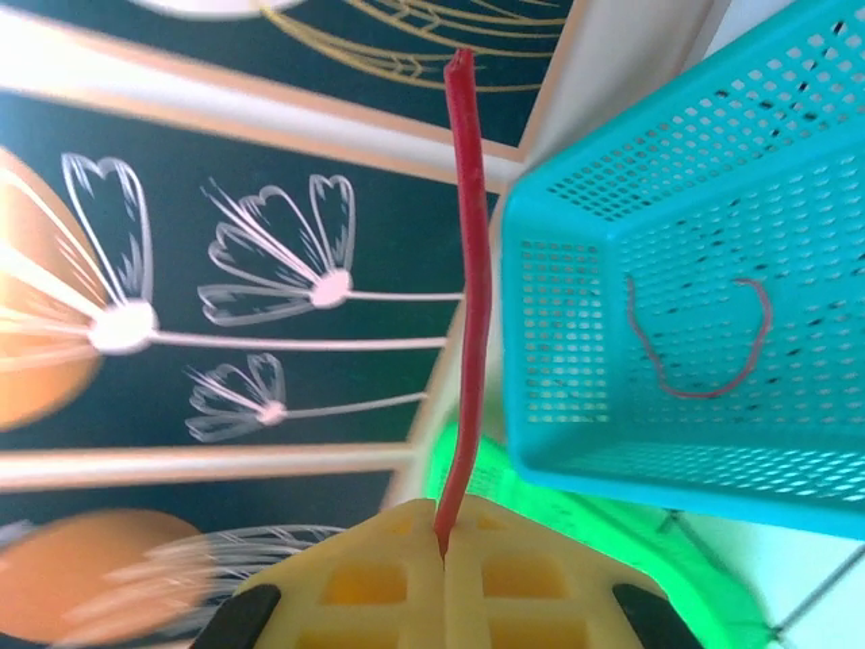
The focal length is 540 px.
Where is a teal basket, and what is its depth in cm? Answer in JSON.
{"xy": [727, 179], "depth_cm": 40.0}
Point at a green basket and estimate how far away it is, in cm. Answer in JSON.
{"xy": [719, 609], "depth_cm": 30.3}
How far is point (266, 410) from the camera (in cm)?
53.2
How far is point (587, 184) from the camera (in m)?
0.45
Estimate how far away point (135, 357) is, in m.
0.45
